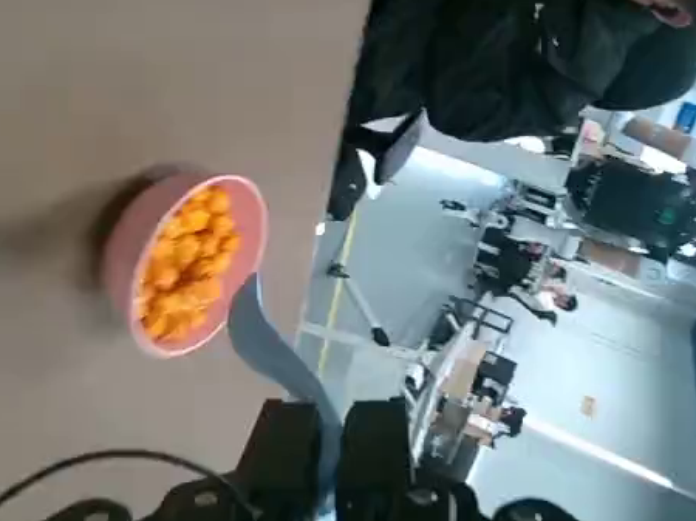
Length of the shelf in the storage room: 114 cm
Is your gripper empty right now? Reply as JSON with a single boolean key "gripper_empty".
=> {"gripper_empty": false}
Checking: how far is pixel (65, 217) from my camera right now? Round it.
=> approximately 37 centimetres
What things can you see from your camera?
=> I can see a pink bowl of orange pieces on a table, a blue-grey utensil in my black gripper, a black cable, a person in dark clothing, and a cluttered room with equipment and boxes in the background.
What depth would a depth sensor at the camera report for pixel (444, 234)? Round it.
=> approximately 519 centimetres
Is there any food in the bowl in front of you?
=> Yes, the bowl is filled with orange pieces that look like a snack.
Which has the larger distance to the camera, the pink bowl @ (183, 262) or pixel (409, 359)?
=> pixel (409, 359)
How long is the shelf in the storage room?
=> The shelf in the storage room is 114 cm long.
